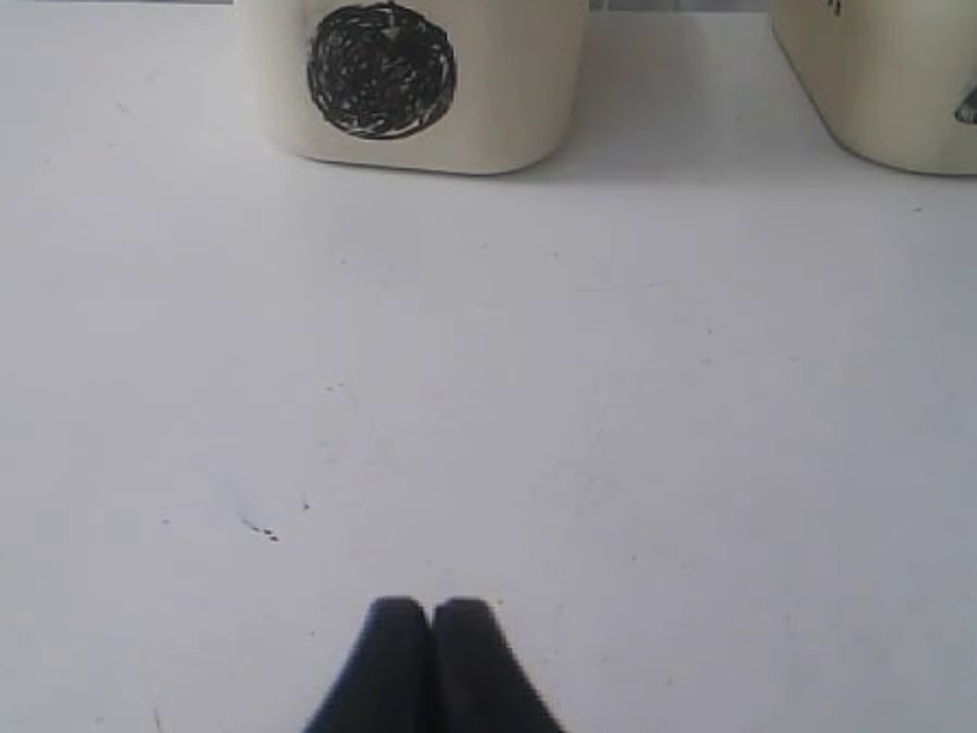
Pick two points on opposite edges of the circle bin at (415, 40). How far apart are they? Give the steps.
Actual span ≈ 14.7 cm
Edges: (249, 44), (581, 44)
Span in pixels = 581 − 249 = 332 px
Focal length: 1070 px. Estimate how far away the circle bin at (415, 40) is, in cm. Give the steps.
Depth = focal length × actual span ÷ span in pixels = 1070 × 14.7 ÷ 332 = 47.4 cm
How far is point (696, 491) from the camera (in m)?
0.346
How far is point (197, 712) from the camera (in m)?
0.277
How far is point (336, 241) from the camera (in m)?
0.464
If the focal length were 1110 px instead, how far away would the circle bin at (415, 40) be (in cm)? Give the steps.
Depth = focal length × actual span ÷ span in pixels = 1110 × 14.7 ÷ 332 = 49.1 cm
